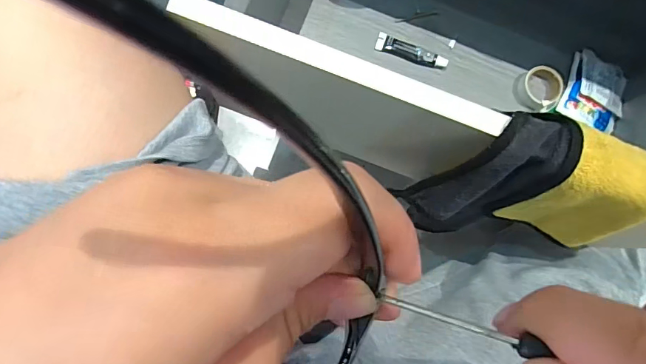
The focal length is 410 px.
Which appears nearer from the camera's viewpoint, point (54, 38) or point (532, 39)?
point (54, 38)

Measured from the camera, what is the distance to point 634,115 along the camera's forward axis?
0.477m

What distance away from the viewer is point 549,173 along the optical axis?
11.93 inches

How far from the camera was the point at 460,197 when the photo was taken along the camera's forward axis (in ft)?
1.196

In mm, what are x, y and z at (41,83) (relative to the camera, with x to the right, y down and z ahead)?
(-152, -53, 222)

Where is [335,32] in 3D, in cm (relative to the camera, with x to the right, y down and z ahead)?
(1.5, -17.8, 49.0)

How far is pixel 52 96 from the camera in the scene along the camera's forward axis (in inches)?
8.77

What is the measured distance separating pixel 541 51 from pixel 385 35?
20.8 cm

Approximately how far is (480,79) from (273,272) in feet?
1.597

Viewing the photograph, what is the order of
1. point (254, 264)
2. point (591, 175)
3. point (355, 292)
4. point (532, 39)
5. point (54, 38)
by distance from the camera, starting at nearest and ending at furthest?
1. point (254, 264)
2. point (355, 292)
3. point (54, 38)
4. point (591, 175)
5. point (532, 39)

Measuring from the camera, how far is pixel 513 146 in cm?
29.4

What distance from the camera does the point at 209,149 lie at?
0.296m

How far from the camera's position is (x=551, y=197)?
1.058ft

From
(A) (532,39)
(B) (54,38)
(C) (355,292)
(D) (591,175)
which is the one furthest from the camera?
(A) (532,39)

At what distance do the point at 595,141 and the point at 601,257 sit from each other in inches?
11.64

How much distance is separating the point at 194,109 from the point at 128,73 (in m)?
0.050

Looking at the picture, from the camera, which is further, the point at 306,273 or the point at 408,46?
the point at 408,46

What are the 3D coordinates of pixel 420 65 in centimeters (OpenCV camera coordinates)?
(11.5, -13.8, 48.8)

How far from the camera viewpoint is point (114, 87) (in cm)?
24.1

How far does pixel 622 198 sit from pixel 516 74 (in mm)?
243

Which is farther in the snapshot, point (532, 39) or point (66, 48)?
point (532, 39)

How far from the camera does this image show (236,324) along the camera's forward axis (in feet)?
0.241

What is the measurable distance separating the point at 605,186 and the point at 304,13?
36.1 centimetres
